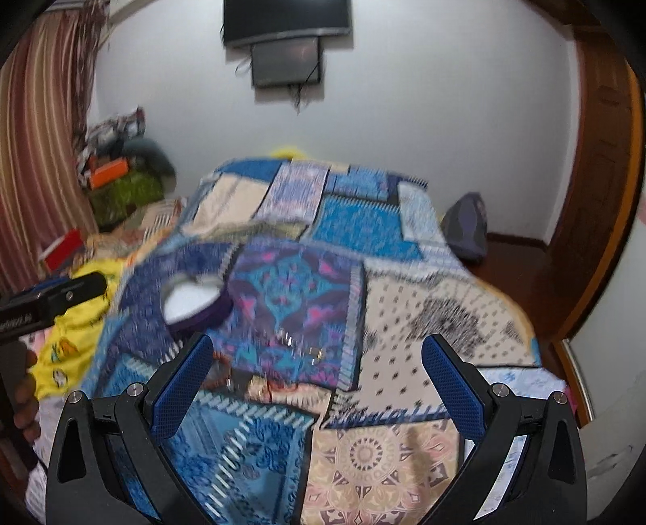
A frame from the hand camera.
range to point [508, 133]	1.068 meters
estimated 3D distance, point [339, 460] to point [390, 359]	0.116 meters
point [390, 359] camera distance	0.240 meters
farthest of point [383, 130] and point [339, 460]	point [383, 130]
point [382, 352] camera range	0.258 meters
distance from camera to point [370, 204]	0.688 meters
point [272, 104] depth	1.235 meters
